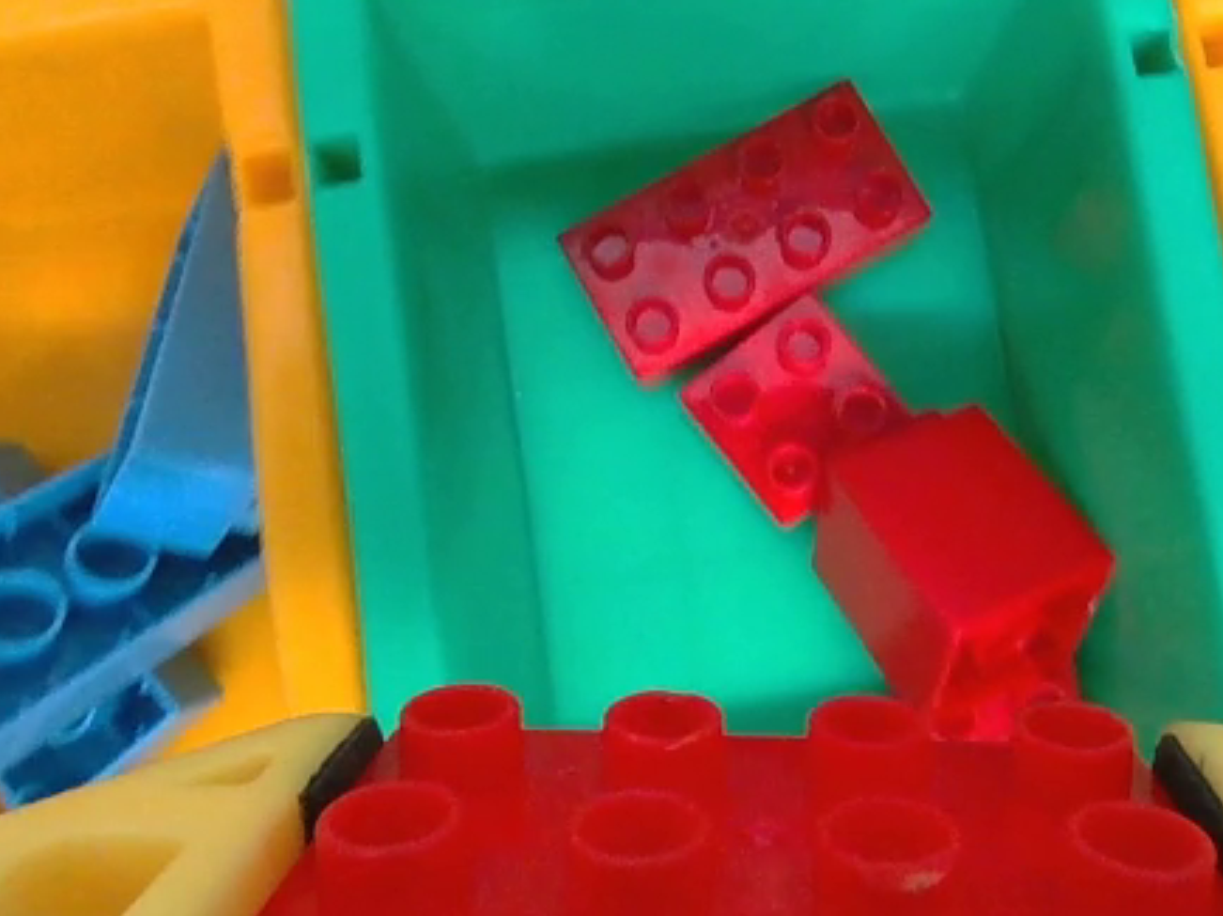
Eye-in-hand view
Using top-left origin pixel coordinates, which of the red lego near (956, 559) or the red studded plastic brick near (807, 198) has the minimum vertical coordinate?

The red studded plastic brick.

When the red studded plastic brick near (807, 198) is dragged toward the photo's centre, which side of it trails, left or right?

Right.

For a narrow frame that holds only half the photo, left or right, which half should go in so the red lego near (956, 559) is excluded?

Left.

